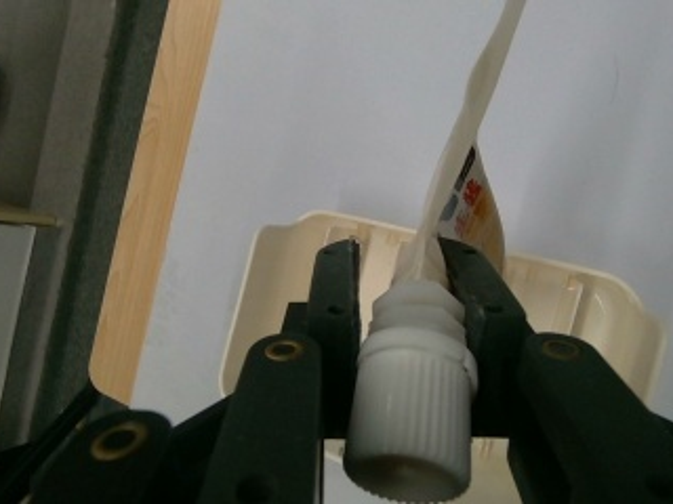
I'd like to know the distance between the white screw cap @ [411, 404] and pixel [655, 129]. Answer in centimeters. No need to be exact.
About 31 centimetres, straight-line.
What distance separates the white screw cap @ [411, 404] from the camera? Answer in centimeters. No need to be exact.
7 centimetres.
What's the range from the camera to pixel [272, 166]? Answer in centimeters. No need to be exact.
Its depth is about 40 centimetres.
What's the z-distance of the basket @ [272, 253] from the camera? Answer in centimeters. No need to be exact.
Approximately 31 centimetres.
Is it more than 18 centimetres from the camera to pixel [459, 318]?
No
